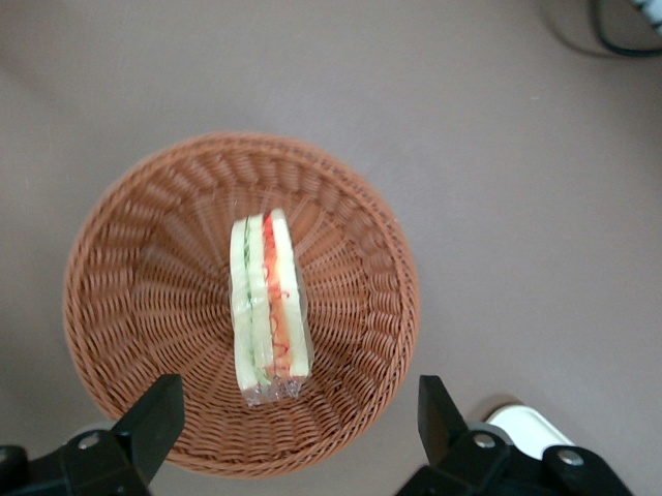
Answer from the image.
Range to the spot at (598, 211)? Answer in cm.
40.8 centimetres, roughly.
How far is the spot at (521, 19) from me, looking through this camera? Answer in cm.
That's 38.7 centimetres.
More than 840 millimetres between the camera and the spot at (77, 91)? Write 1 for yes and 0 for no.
0
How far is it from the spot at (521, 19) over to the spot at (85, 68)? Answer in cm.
My estimate is 41.4 centimetres.
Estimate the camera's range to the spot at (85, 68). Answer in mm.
About 363 millimetres from the camera.
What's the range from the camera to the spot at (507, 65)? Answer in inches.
Approximately 15.3 inches.
